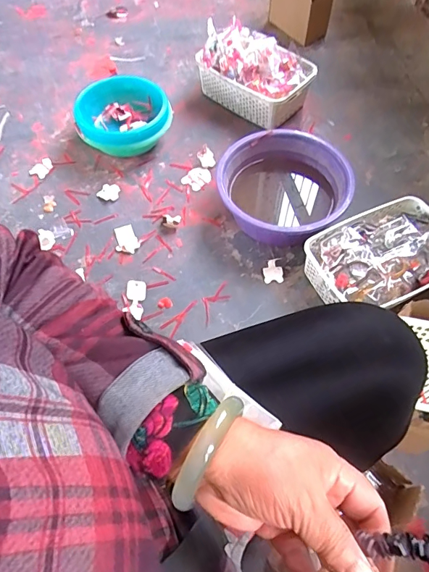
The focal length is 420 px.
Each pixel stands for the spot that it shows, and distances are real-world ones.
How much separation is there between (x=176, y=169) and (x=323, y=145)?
0.364 metres

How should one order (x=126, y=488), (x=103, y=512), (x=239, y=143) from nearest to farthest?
(x=103, y=512) < (x=126, y=488) < (x=239, y=143)

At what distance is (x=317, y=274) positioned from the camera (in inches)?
32.93

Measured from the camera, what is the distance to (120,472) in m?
0.218

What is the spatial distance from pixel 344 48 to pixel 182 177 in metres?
0.731

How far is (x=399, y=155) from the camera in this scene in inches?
43.47

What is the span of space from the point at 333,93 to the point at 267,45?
0.272m

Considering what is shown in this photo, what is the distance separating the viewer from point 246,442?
247mm

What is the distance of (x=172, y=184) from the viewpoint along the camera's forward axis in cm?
104.2

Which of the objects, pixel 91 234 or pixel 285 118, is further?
pixel 285 118

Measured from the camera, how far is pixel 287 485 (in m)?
0.234

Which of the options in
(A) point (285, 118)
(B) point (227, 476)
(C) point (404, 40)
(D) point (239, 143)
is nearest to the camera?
(B) point (227, 476)

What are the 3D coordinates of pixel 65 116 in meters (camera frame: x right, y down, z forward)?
(-0.419, -0.477, 1.181)

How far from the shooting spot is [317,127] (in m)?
1.133

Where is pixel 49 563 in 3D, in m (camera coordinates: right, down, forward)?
(-0.063, 0.106, 0.159)

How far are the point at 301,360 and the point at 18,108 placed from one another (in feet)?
3.917

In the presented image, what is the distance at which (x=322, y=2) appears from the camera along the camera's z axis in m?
1.218

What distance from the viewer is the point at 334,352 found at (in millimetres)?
399

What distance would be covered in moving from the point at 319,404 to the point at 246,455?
183 mm

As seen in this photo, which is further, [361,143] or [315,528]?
[361,143]

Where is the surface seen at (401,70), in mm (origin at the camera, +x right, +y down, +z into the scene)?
(560, -645, 1255)

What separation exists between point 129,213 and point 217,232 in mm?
215
